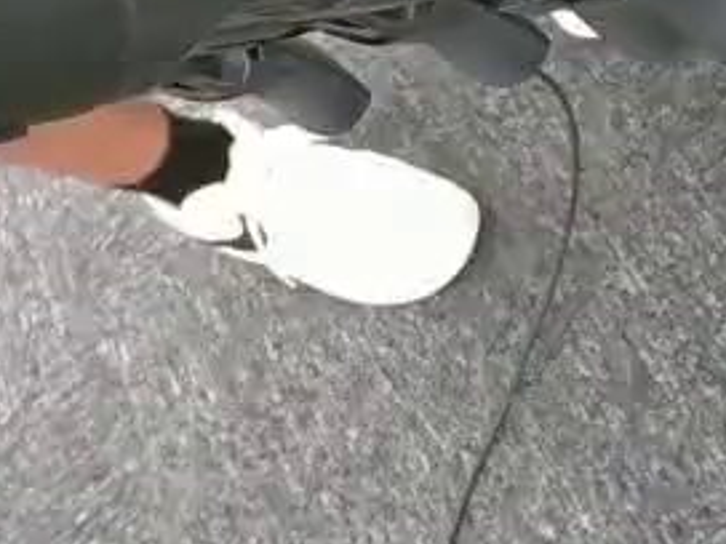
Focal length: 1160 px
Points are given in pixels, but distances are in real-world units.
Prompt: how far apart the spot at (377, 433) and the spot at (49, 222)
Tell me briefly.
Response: Somewhere around 50 cm.

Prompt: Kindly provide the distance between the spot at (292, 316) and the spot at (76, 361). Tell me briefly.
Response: Somewhere around 25 cm.

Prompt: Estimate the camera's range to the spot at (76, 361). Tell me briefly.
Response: Somewhere near 108 cm.

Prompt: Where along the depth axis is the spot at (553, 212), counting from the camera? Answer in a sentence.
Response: It's about 83 cm away.

